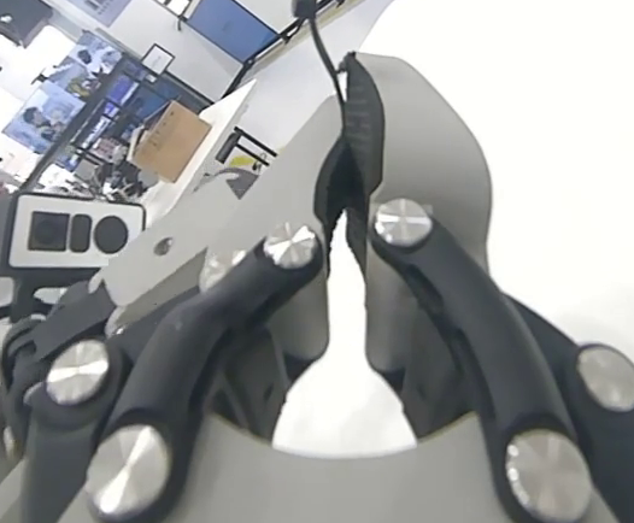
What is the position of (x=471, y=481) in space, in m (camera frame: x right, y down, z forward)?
(0.018, 0.023, 0.067)

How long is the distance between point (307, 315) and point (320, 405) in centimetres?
30.4

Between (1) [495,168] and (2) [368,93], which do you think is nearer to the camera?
(2) [368,93]

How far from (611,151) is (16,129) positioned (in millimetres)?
4844

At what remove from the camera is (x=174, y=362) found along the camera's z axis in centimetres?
7.8

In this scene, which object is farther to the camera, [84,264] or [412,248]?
[84,264]

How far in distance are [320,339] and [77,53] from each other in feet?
15.04

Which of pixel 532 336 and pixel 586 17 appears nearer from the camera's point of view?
pixel 532 336

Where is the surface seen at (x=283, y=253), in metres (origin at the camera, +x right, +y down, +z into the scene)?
(-0.004, -0.002, 0.088)

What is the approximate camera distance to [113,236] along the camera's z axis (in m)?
0.27

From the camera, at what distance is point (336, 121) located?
0.363 ft

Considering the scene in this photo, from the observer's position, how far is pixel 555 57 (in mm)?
335

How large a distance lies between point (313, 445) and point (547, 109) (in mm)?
249

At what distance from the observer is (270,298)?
85mm

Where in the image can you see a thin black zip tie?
(315, 27)

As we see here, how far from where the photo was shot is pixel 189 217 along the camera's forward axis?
173 millimetres

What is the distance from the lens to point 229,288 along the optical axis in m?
0.09

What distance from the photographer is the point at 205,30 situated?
4726mm
